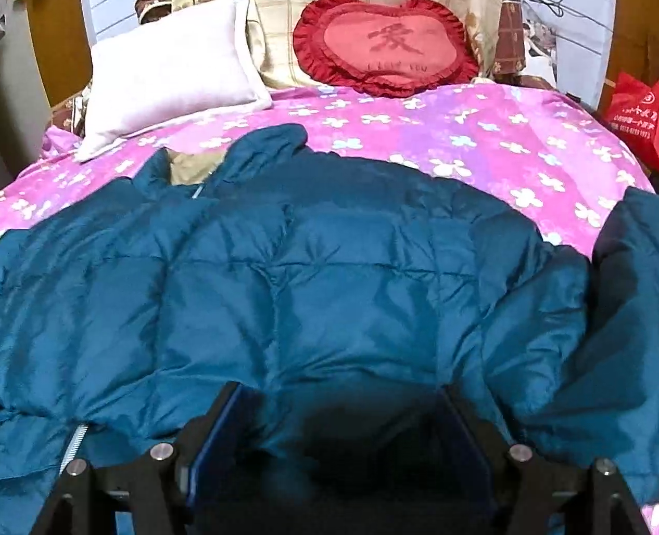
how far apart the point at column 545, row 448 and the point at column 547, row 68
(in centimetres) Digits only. 104.0
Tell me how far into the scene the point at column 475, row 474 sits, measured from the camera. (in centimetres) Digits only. 6.4
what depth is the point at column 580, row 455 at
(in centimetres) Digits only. 7.0
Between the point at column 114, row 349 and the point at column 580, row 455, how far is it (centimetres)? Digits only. 20.2
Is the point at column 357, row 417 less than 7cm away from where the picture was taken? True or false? False
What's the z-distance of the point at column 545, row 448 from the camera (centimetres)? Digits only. 8.5
